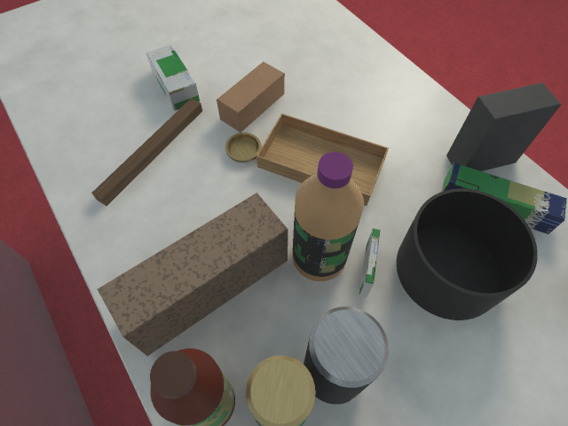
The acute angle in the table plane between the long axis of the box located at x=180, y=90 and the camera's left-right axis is 61°.
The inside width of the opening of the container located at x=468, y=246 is 12 centimeters.
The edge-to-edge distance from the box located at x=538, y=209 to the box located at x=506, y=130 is 1 centimeter.
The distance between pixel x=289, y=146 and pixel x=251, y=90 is 10 centimeters.
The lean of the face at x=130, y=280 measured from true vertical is 90°.
